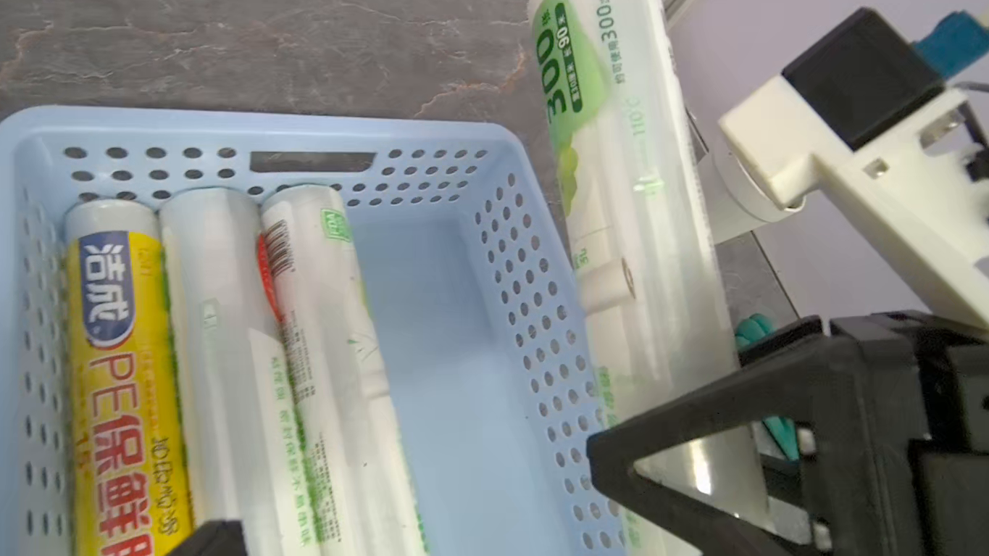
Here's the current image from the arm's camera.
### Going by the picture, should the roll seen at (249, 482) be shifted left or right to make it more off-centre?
left

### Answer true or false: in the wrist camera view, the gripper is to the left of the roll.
false

